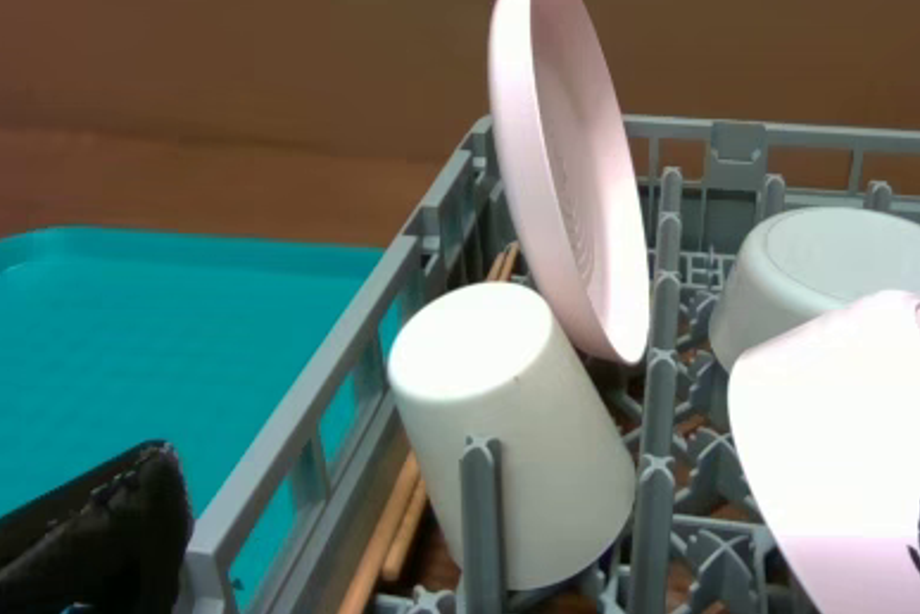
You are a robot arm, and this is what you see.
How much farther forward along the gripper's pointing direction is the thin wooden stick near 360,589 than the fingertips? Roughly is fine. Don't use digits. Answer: four inches
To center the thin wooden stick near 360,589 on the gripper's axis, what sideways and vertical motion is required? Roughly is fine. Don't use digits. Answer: left by three inches, then down by six inches
